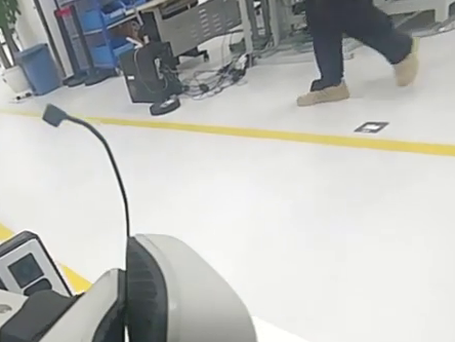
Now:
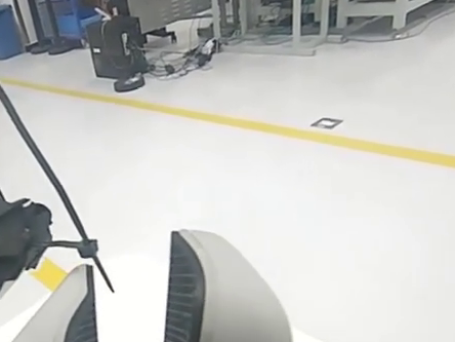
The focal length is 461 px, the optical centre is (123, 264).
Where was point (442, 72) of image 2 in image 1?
out of view
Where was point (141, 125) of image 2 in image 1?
[178, 147]
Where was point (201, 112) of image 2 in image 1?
[238, 128]
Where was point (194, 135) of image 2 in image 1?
[232, 151]
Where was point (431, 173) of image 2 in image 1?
out of view
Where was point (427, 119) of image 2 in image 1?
out of view
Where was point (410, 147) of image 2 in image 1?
out of view
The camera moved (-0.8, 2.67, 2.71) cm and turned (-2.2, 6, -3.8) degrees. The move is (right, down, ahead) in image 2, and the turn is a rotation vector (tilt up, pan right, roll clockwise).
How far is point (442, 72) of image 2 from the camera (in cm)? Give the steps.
Match in image 1: out of view, so can't triangulate
Estimated depth: about 253.9 cm
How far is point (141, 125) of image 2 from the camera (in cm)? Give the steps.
Match in image 1: (178, 147)
Lens distortion: small
Without the rotation = (178, 147) rotated by (2.2, -6, 3.8) degrees = (138, 131)
Parallax in y = 131 - 125 = 6 px, too small to triangulate
Estimated depth: about 285.2 cm
